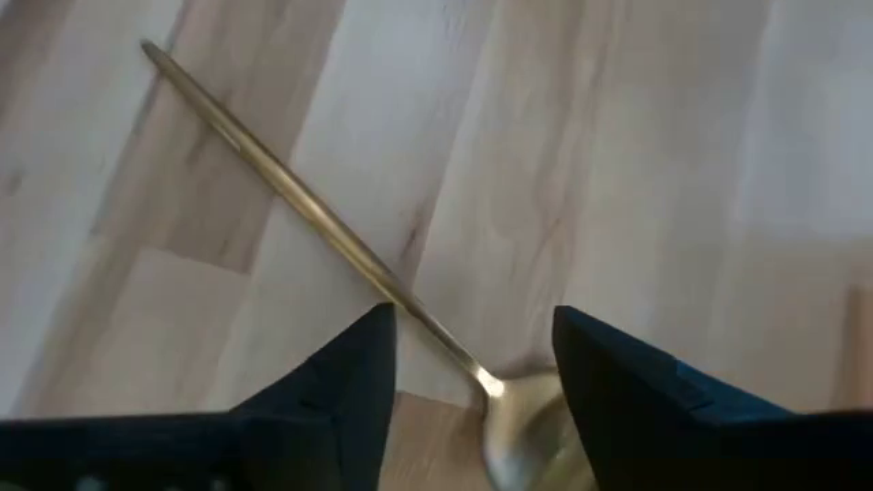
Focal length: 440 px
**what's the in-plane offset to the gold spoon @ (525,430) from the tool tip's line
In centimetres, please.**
About 1.2 centimeters right and 3.7 centimeters down.

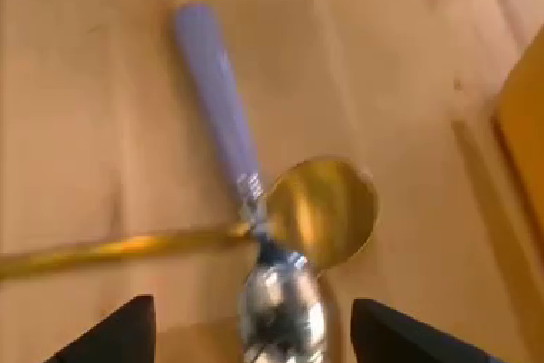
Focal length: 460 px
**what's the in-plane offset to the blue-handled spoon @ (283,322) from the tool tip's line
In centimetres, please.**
About 0.8 centimeters right and 2.0 centimeters down.

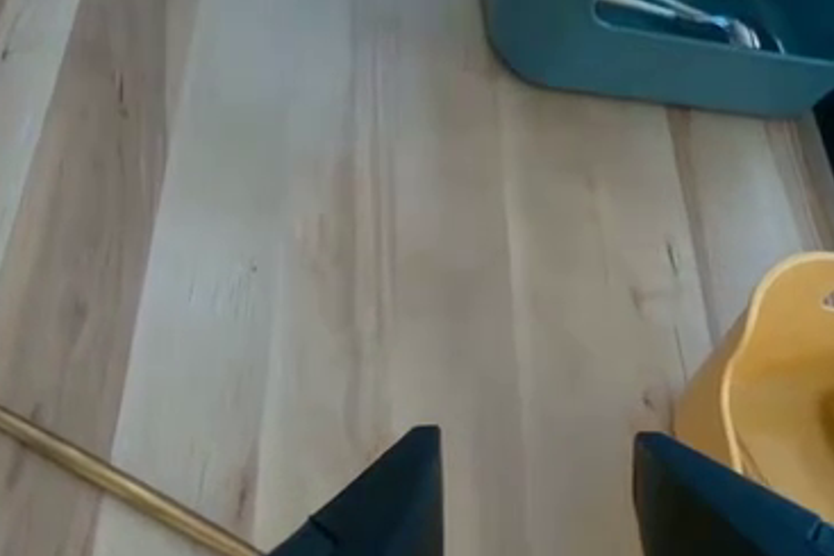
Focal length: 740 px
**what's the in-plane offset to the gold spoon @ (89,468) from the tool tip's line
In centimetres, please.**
About 13.1 centimeters left and 6.0 centimeters down.

